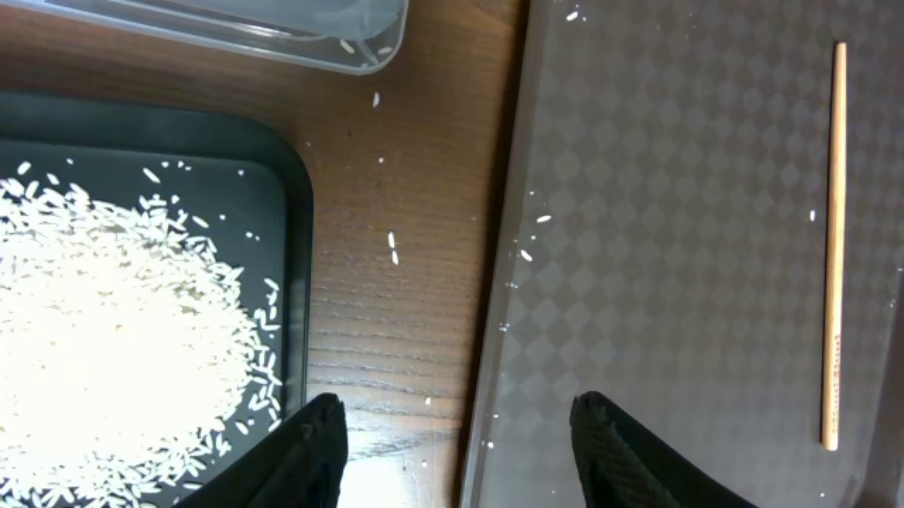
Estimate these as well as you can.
I need to line up with the wooden stick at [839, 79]. How far sideways? Give it in centimetres. Use a full sentence.
Answer: The horizontal offset in the image from the tool tip to the wooden stick is 22.2 centimeters right.
lateral/vertical alignment correction for the black tray at [115, 138]
Give it in centimetres. Use a full sentence.
Answer: To face the black tray at [115, 138] head-on, the hand should translate 12.0 centimeters left and 3.8 centimeters up.
Given the gripper's current pointing direction, how far ahead of the fingertips is the wooden stick? Give it in centimetres. Use a full sentence.
Answer: In the pointing direction, the distance still to close between the jaws and the wooden stick is 20.9 centimeters.
What vertical jog, in the gripper frame, puts the fingertips in line with the wooden stick? Give it in centimetres. Use a full sentence.
Answer: In gripper coordinates, the vertical delta from the gripper's pointing axis to the wooden stick is 4.8 centimeters up.
if the hand moves 21 centimeters straight ahead, does it still fall short of the black tray at [115, 138]
(yes/no)
Answer: No
